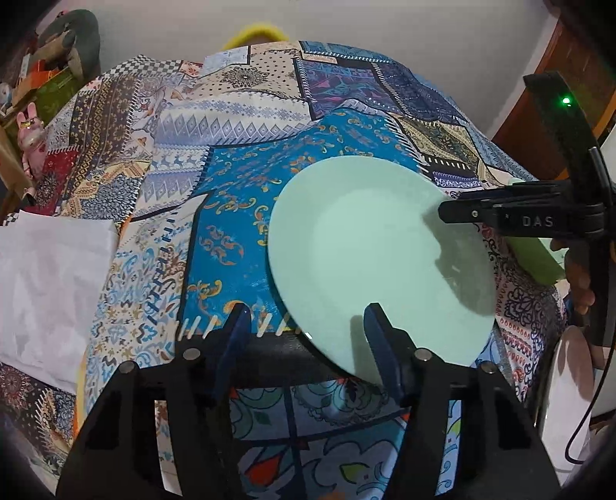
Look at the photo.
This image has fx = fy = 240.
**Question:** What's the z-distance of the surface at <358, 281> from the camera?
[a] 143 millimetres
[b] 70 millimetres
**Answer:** [a] 143 millimetres

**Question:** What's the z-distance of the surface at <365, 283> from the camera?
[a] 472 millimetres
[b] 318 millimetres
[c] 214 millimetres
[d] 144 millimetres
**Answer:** [d] 144 millimetres

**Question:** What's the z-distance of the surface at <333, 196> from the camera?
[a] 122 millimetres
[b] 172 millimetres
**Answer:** [b] 172 millimetres

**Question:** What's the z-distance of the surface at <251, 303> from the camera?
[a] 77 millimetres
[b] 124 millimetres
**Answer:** [b] 124 millimetres

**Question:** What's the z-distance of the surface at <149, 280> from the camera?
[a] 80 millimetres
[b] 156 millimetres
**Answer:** [b] 156 millimetres

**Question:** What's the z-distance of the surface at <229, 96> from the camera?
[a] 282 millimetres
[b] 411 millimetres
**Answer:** [a] 282 millimetres

